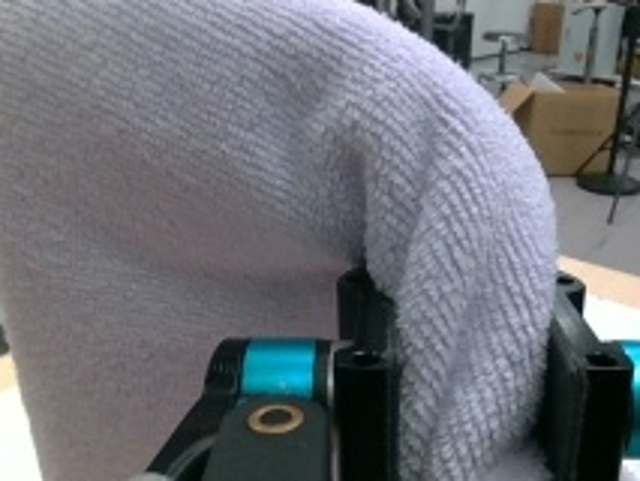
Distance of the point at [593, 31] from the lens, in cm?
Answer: That's 375.8 centimeters.
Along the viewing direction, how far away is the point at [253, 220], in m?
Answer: Depth: 0.095 meters.
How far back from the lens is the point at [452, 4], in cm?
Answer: 402.4 centimeters.
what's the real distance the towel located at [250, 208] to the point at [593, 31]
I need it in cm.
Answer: It comes to 418.8 centimeters.
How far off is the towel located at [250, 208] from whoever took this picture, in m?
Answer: 0.094 meters, roughly.
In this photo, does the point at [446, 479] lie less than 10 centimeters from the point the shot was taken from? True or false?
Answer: True
